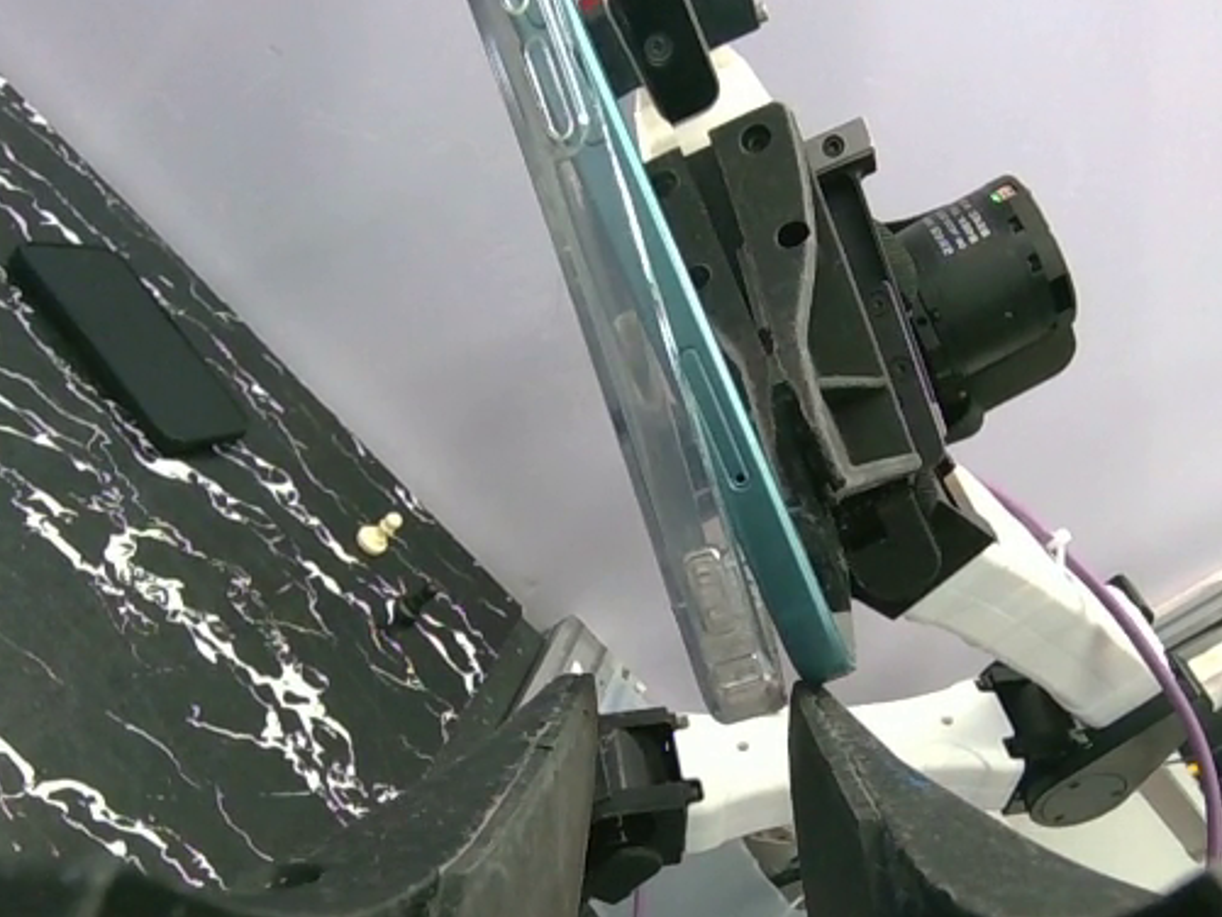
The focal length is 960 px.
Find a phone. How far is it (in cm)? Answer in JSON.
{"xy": [89, 293], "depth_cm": 57.8}
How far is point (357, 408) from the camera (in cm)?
73.9
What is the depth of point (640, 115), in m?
0.264
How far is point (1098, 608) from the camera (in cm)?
46.9
